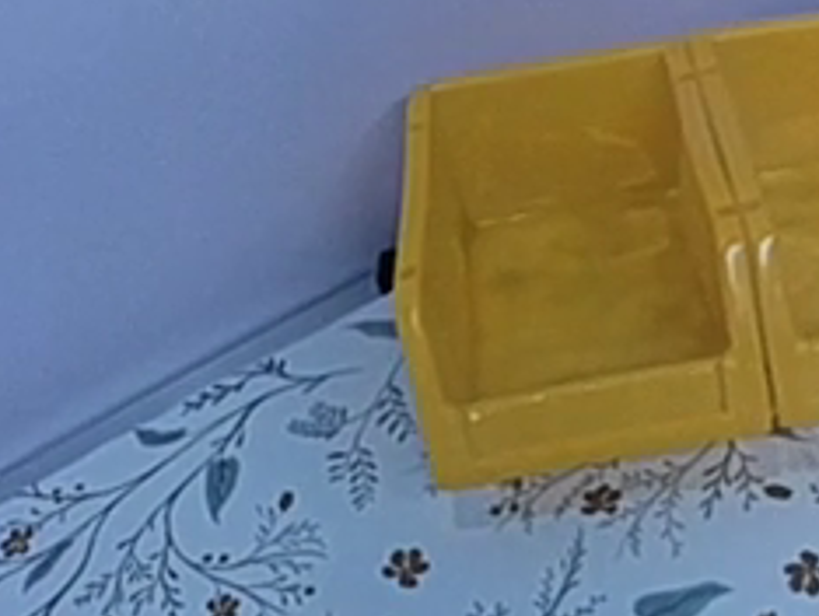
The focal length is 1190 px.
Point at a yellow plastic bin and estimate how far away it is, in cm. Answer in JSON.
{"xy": [575, 302], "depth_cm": 49.9}
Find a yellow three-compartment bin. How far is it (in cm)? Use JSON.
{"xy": [736, 232], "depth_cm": 39.8}
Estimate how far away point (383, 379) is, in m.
0.494
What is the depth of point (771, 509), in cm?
40.7
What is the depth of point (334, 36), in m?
0.496
